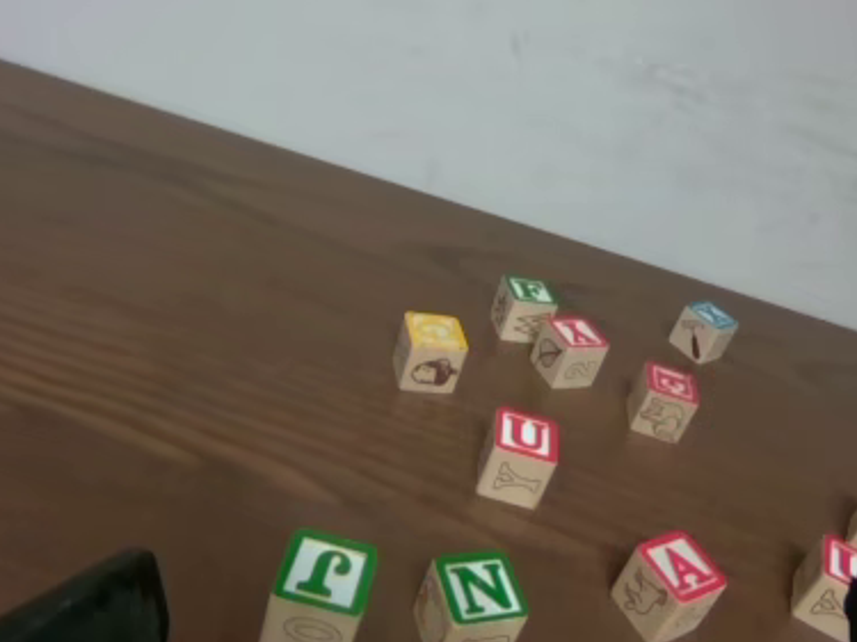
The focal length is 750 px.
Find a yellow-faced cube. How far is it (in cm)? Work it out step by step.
Pixel: (433, 348)
Edges: (425, 392), (435, 315)
Apparent span = sqrt((435 - 425)^2 + (392 - 315)^2) = 78 px
Real span ≈ 4.1 cm
Distance = focal length * real span / apparent span = 750 * 4.1 / 78 = 39.4 cm
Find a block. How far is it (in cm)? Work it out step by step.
Pixel: (325, 576)
Edges: (275, 587), (363, 610)
Apparent span = sqrt((363 - 275)^2 + (610 - 587)^2) = 91 px
Real span ≈ 3.0 cm
Distance = focal length * real span / apparent span = 750 * 3.0 / 91 = 24.7 cm
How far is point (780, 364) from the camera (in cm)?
55.5
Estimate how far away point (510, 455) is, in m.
0.334
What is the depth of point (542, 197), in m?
0.613
